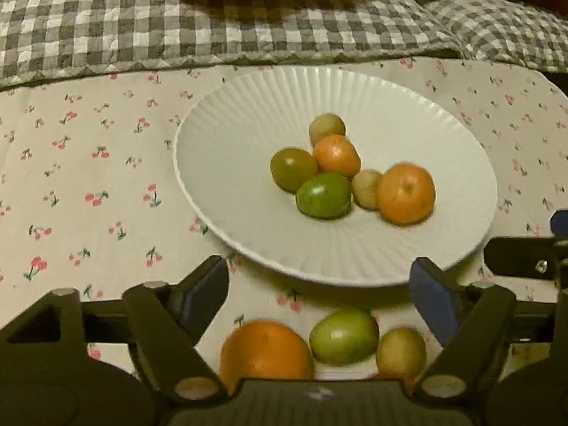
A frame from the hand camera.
Q: The tan fruit at x=402, y=351 never gets reached by a sideways scan starting at the image centre if the scan goes which way, right or left?
a. right
b. left
A: b
Q: Suppose the large orange at x=405, y=194 gets bumped rightward in the photo. Does that move it toward the centre?
a. yes
b. no
A: b
